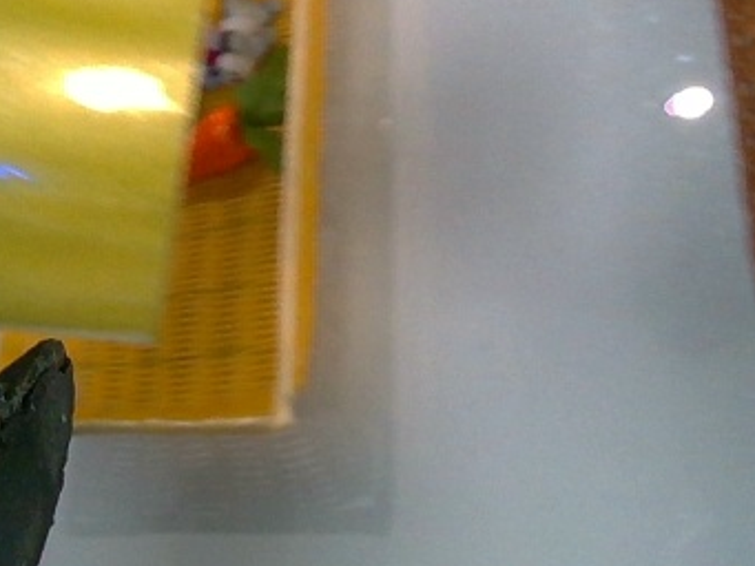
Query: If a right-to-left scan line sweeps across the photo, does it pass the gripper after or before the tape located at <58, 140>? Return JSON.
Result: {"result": "before"}
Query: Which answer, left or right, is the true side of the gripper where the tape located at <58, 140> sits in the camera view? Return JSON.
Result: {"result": "left"}
